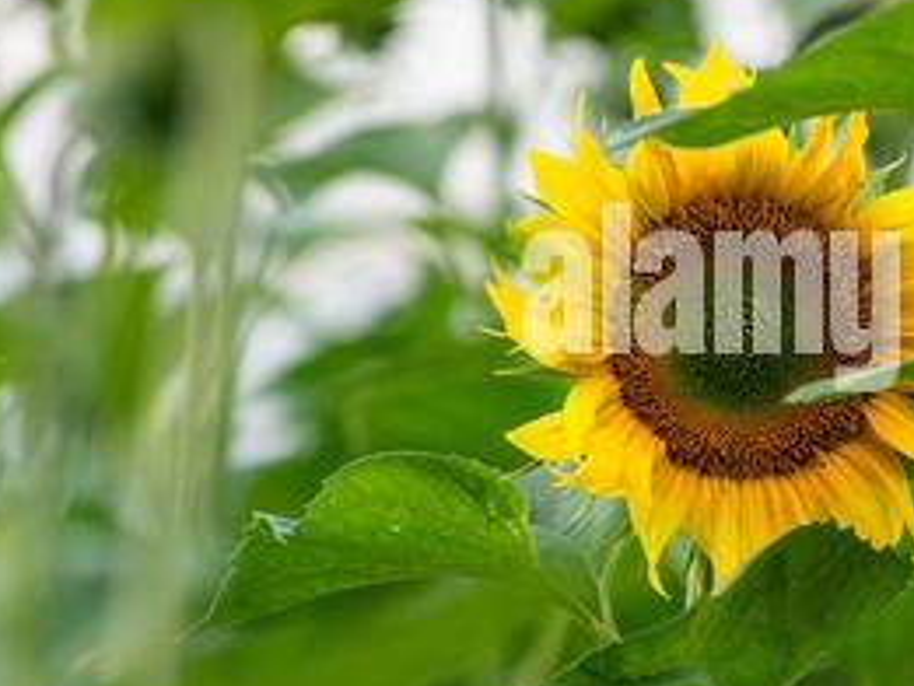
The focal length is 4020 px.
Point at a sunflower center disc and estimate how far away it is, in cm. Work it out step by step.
Pixel: (744, 379)
Opposite edges: (730, 201), (744, 477)
Size in pixels = sqrt((744 - 730)**2 + (477 - 201)**2) = 276 px
Actual size ~ 10.1 cm
Distance = focal length * actual size / size in pixels = 4020 * 10.1 / 276 = 147.1 cm
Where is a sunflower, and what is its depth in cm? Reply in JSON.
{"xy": [740, 404], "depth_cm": 147.9}
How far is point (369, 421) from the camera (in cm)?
185.7
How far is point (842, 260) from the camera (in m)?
1.476
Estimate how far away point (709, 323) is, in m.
1.455
